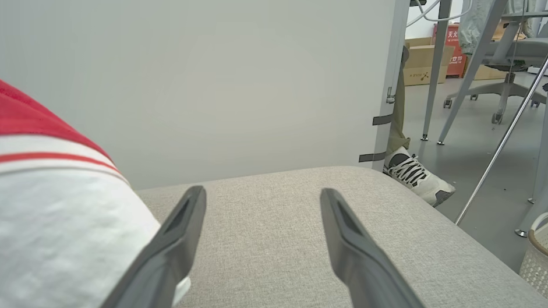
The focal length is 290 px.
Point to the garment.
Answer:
(9, 222)

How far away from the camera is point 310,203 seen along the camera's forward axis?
398 millimetres

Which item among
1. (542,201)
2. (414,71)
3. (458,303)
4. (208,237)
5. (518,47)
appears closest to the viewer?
(458,303)

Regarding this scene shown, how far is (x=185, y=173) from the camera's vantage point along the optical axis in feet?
2.168

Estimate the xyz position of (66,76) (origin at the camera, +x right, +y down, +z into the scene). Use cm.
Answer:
(-41.7, -15.6, 54.3)

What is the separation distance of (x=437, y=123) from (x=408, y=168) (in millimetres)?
1148

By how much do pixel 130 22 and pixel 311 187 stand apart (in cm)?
45.2

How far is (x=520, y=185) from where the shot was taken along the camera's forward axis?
1138 mm

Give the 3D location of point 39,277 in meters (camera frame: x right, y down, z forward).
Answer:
(-0.115, 0.061, 0.126)

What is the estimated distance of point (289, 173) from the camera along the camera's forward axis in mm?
505

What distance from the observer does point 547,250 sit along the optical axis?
602mm

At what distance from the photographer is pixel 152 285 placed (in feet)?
0.212

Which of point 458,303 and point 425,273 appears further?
point 425,273

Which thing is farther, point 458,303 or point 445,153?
point 445,153

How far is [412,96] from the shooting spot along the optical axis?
2.399m

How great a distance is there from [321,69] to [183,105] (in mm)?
300

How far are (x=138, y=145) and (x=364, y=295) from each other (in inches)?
25.26

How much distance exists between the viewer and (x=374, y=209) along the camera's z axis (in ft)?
1.278
